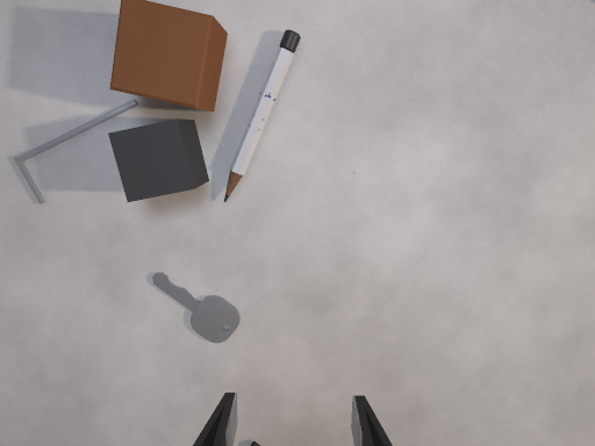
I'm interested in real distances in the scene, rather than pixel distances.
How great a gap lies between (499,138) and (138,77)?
0.598 ft

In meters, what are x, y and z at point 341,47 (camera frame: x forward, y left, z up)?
(0.231, -0.022, 0.090)

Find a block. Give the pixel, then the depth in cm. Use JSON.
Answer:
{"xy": [167, 54], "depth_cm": 19.5}

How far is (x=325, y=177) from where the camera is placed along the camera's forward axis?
0.245 meters

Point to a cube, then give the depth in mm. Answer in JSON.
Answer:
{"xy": [159, 158], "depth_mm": 211}

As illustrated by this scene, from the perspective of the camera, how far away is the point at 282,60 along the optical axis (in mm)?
225

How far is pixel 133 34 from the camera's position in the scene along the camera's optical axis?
194 millimetres

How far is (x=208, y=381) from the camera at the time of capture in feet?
0.892

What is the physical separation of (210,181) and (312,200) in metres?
0.056

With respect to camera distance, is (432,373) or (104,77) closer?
(104,77)

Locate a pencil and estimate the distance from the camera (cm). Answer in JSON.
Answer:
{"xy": [262, 108], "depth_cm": 23.0}

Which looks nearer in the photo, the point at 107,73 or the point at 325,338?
the point at 107,73

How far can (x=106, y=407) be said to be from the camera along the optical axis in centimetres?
27.7

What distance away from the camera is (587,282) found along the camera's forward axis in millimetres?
254

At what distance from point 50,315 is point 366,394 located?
193 mm

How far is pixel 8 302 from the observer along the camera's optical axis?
0.264m

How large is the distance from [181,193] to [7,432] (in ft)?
0.630

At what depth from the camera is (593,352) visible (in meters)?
0.263

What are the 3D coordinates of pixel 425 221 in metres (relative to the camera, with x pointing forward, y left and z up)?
(0.249, -0.071, 0.001)

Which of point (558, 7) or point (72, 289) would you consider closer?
point (558, 7)

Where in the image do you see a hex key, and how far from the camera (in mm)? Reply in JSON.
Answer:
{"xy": [64, 138], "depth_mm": 240}
